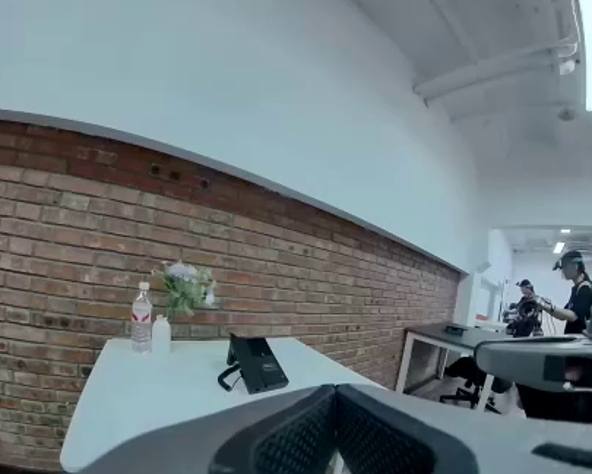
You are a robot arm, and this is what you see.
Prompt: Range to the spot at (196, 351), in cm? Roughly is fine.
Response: 72 centimetres

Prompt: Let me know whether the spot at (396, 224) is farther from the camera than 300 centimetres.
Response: No

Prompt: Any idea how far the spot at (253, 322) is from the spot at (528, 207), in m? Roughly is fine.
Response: 3.44 metres

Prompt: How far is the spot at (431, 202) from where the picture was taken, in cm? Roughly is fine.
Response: 168 centimetres

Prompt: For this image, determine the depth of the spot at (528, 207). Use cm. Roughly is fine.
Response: 198 centimetres

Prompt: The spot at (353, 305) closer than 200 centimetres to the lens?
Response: Yes

